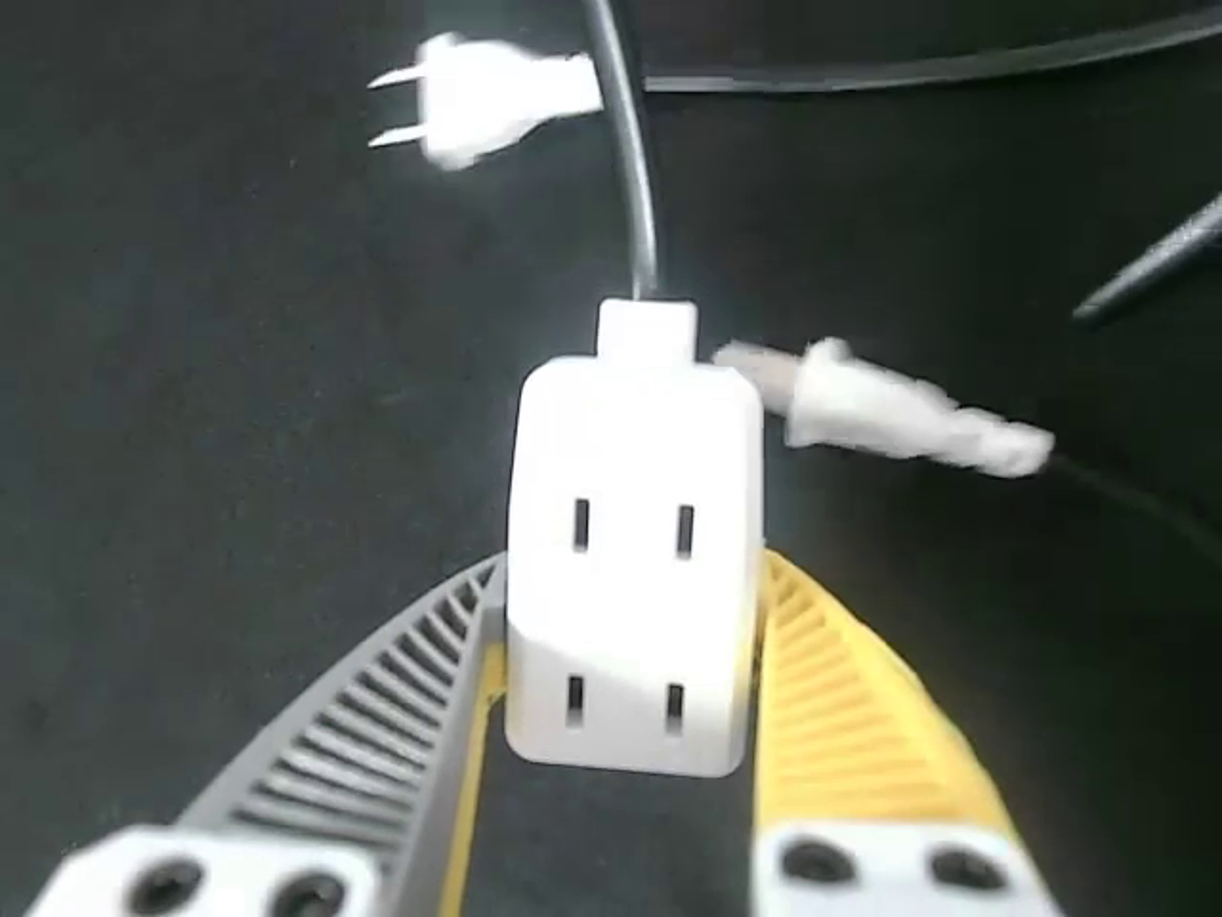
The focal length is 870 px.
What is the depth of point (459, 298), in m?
0.19
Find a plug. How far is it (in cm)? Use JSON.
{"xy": [638, 449], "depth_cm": 11.1}
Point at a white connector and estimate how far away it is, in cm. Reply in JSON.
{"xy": [837, 400], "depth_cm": 14.1}
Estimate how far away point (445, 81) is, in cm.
18.1
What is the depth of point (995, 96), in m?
0.15
